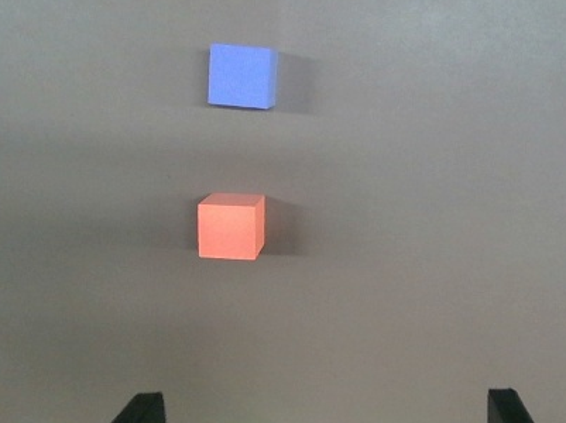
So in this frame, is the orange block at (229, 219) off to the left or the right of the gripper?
Left
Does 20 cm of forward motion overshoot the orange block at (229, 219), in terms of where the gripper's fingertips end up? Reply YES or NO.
NO
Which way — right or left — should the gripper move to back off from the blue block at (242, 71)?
Right
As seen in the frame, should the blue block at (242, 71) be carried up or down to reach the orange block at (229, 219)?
Down
